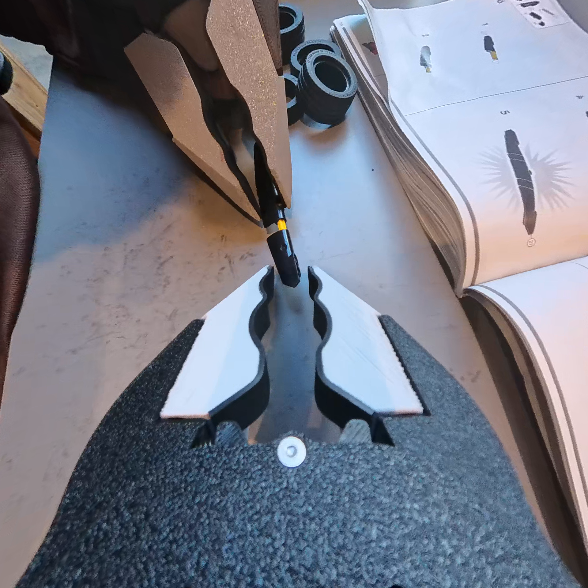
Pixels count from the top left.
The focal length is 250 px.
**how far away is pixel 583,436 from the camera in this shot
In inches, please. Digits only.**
4

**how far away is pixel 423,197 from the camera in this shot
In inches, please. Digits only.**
6

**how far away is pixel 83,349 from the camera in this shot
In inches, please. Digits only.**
6

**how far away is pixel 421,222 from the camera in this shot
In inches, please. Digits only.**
7

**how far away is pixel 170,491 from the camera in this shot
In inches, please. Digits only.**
2

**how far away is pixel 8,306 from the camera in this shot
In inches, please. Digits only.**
7

